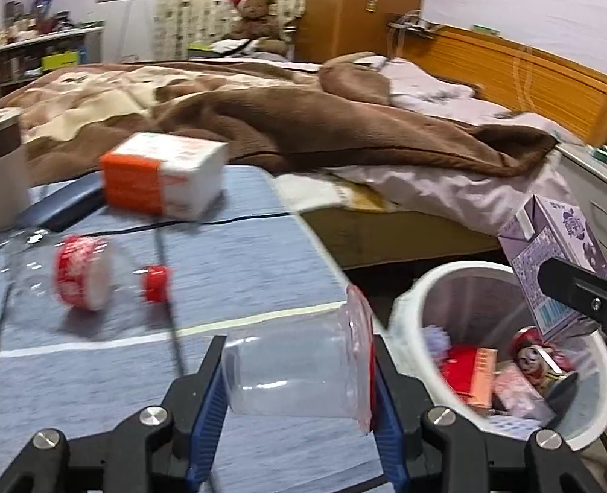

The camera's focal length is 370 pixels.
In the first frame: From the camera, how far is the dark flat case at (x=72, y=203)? 370 millimetres
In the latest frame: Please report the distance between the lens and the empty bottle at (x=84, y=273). 246 millimetres
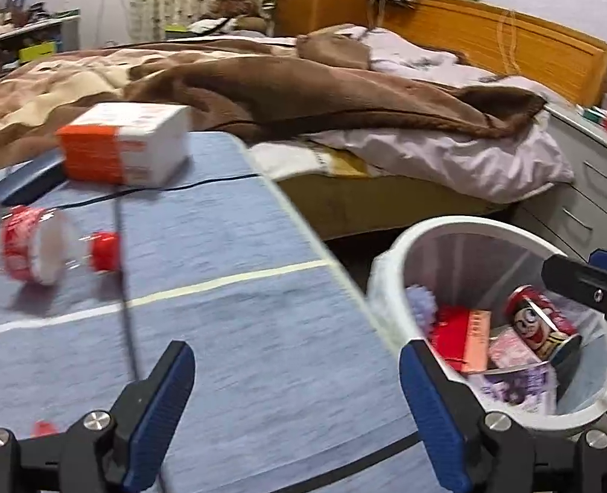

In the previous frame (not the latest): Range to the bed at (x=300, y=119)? 745 millimetres
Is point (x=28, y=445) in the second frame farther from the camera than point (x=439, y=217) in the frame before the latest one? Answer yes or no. No
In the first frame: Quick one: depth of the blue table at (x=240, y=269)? 343 millimetres
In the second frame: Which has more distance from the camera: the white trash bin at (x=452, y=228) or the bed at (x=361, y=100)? The bed
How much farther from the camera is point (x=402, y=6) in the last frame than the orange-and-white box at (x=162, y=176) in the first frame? 1303 millimetres
